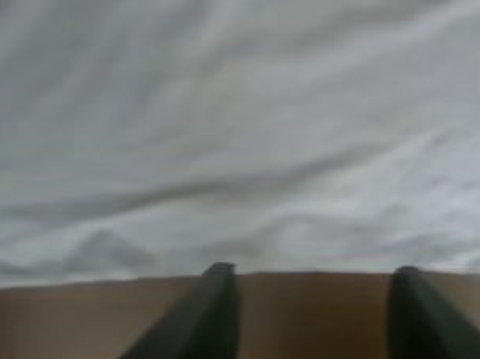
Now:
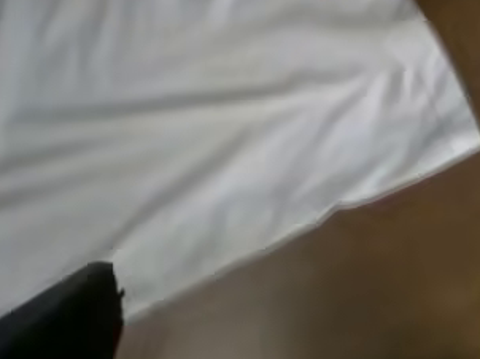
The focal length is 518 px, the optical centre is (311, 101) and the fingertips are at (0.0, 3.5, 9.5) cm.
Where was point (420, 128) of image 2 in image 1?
out of view
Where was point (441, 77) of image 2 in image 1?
out of view
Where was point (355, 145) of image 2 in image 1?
[468, 220]
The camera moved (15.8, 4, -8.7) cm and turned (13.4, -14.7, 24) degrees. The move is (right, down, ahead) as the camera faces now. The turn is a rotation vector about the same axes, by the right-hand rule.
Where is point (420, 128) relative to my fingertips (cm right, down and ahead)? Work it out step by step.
In image 1: out of view, so can't triangulate
Depth ~ 30.4 cm
Right of the camera = (x - centre x) * depth / focal length = (420 - 311) * 30.4 / 518 = 6.4 cm
Down from the camera = (y - centre y) * depth / focal length = (128 - 101) * 30.4 / 518 = 1.6 cm
Offset = (right, down, depth) - fingertips = (6.4, 1.6, 30.4) - (0.0, 3.5, 9.5) = (6.4, -1.9, 20.9) cm
Between the fingers? no
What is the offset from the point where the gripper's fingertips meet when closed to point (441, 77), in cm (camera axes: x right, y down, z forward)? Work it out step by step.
In image 1: out of view, so can't triangulate
Depth ~ 29.3 cm
Right of the camera = (x - centre x) * depth / focal length = (441 - 311) * 29.3 / 518 = 7.4 cm
Down from the camera = (y - centre y) * depth / focal length = (77 - 101) * 29.3 / 518 = -1.4 cm
Offset = (right, down, depth) - fingertips = (7.4, -1.4, 29.3) - (0.0, 3.5, 9.5) = (7.4, -4.9, 19.8) cm
Between the fingers? no
